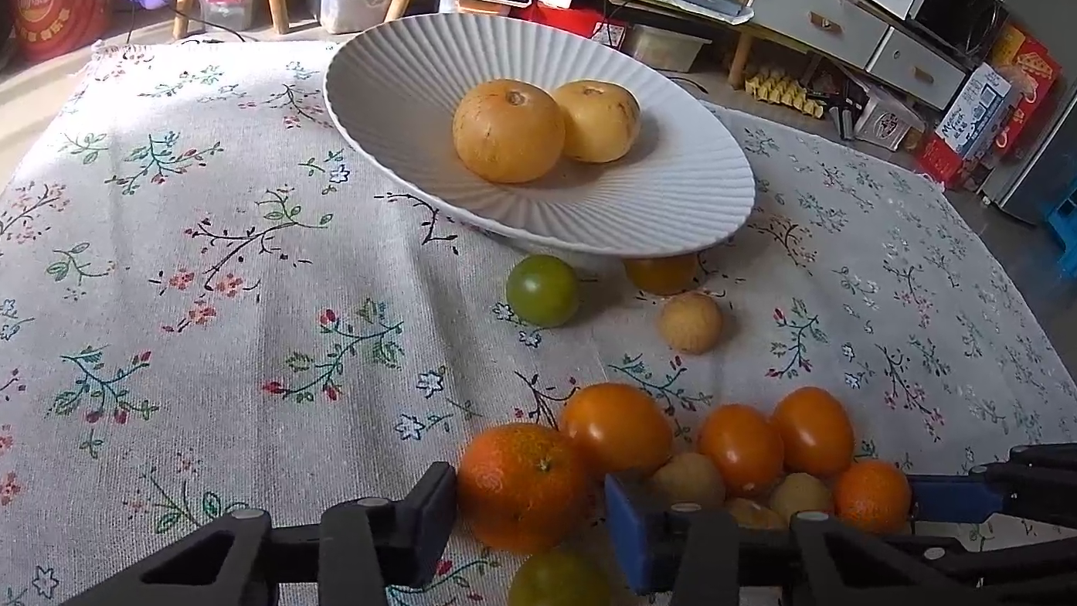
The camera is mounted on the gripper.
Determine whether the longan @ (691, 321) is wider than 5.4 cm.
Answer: no
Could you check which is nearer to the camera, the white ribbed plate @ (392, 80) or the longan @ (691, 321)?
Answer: The longan.
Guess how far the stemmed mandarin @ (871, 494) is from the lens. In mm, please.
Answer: The camera is 166 mm from the stemmed mandarin @ (871, 494).
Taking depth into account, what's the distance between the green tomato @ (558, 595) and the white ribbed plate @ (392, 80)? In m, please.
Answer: Approximately 0.230 m.
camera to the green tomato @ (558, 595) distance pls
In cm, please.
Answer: Maybe 13.0 cm.
